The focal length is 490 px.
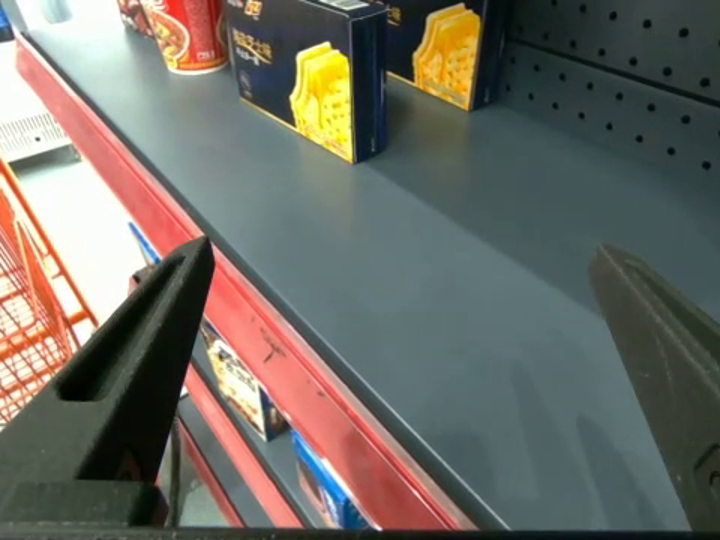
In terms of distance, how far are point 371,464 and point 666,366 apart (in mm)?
179

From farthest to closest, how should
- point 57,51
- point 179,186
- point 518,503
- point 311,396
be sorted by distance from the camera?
point 57,51, point 179,186, point 311,396, point 518,503

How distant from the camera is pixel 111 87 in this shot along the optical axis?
481 millimetres

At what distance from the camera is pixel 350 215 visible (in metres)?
0.343

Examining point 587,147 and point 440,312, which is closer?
point 440,312

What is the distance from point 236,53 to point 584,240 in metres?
0.329

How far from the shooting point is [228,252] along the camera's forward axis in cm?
32.0

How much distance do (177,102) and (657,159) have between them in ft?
1.364

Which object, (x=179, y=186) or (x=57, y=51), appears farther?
(x=57, y=51)

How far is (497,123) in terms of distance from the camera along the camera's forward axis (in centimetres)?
44.3

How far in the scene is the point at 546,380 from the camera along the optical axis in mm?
249

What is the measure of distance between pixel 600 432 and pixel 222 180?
11.59 inches

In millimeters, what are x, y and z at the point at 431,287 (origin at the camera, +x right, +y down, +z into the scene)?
(43, 10, 295)

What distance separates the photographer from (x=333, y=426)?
0.855 feet

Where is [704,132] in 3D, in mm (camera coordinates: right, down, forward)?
(248, -99, 347)

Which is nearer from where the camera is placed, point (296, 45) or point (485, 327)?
point (485, 327)

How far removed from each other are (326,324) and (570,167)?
25.1 cm

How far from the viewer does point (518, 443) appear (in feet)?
0.737

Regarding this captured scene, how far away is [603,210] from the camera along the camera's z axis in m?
0.351

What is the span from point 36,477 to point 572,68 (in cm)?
44.0

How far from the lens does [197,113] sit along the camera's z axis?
1.462 feet

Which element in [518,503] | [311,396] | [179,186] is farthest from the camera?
[179,186]

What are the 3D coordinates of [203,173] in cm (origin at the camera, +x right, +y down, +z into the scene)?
(-11.9, -7.4, 37.5)
